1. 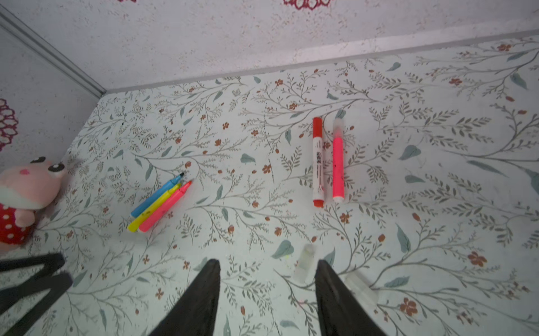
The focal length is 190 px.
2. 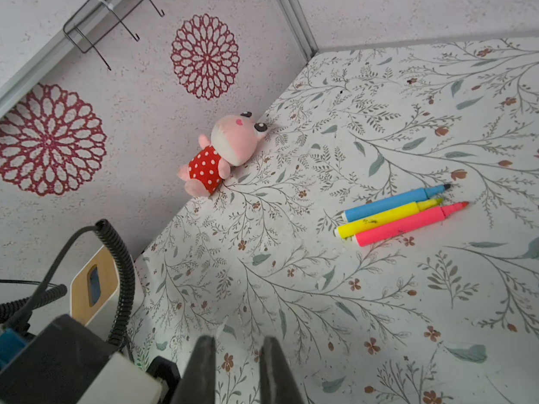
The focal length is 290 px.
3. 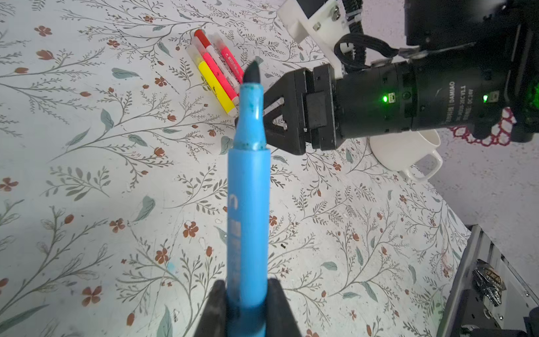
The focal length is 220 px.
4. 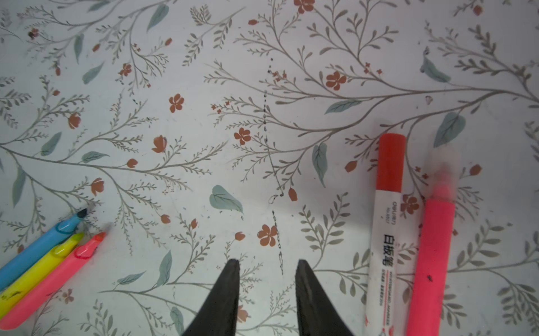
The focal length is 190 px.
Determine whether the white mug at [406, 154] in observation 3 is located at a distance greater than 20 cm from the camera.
Yes
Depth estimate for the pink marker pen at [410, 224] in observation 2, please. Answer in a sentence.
The image puts the pink marker pen at [410, 224] in observation 2 at a depth of 34.7 cm.
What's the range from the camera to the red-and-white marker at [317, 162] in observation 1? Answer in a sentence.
The red-and-white marker at [317, 162] in observation 1 appears at a camera distance of 29.4 cm.
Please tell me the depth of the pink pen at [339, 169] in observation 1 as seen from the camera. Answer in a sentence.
The range from the camera to the pink pen at [339, 169] in observation 1 is 28.1 cm.
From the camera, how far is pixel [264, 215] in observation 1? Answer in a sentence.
Pixel [264, 215] in observation 1 has a depth from the camera of 29.7 cm.
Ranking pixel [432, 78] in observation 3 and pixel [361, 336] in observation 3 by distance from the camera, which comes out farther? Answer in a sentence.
Given pixel [432, 78] in observation 3 and pixel [361, 336] in observation 3, the farther one from the lens is pixel [361, 336] in observation 3.
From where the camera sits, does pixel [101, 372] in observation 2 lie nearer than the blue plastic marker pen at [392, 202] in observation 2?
Yes
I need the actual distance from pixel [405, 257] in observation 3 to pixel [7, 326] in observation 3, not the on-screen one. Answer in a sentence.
Pixel [7, 326] in observation 3 lies at a distance from pixel [405, 257] in observation 3 of about 47.1 cm.
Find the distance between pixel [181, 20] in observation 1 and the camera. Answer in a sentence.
In camera coordinates, pixel [181, 20] in observation 1 has a depth of 41.7 cm.
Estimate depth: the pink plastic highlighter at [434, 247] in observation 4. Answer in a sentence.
The estimated depth of the pink plastic highlighter at [434, 247] in observation 4 from the camera is 12.5 cm.
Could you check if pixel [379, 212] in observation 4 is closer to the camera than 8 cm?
No
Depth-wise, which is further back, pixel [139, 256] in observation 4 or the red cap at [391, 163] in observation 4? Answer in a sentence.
Of pixel [139, 256] in observation 4 and the red cap at [391, 163] in observation 4, the one with the larger depth is pixel [139, 256] in observation 4.
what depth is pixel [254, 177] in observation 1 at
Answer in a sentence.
Pixel [254, 177] in observation 1 sits 33.0 cm from the camera.
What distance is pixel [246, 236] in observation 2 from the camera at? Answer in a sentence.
From where the picture was taken, pixel [246, 236] in observation 2 is about 48.6 cm away.
